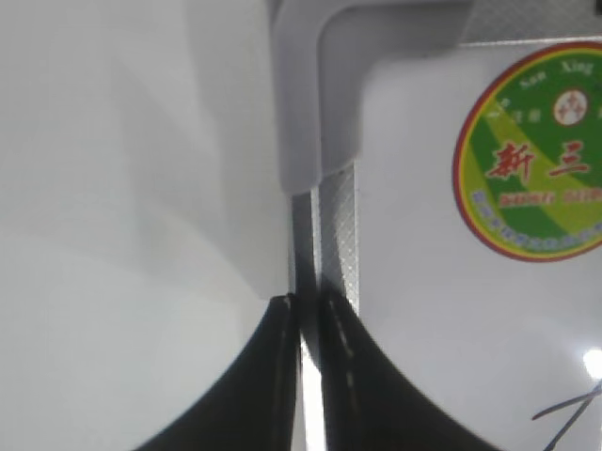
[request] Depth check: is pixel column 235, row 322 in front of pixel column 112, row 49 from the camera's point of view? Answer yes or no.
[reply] no
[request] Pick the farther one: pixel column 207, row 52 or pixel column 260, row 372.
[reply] pixel column 207, row 52
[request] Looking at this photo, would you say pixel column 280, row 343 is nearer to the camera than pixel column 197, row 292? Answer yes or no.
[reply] yes
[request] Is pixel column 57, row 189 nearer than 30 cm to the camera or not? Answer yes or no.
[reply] yes
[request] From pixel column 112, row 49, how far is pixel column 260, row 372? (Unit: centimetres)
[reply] about 8.3 cm
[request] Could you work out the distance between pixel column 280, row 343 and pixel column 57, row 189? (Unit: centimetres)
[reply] about 7.5 cm
